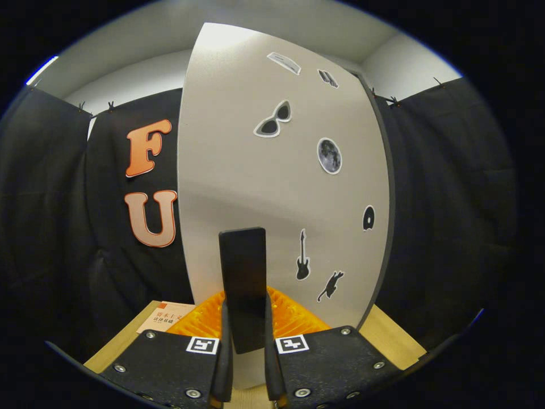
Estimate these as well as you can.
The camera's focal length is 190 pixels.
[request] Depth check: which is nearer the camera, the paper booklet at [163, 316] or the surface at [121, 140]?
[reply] The paper booklet at [163, 316] is closer to the camera.
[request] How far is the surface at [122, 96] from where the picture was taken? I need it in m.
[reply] I'd say 0.669m.
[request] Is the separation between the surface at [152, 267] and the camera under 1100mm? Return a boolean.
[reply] True
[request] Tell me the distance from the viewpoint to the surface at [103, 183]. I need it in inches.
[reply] Estimated at 25.5in.
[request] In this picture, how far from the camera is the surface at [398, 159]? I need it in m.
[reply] Roughly 0.812m from the viewpoint.
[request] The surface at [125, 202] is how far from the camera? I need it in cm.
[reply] Close to 67.9cm.
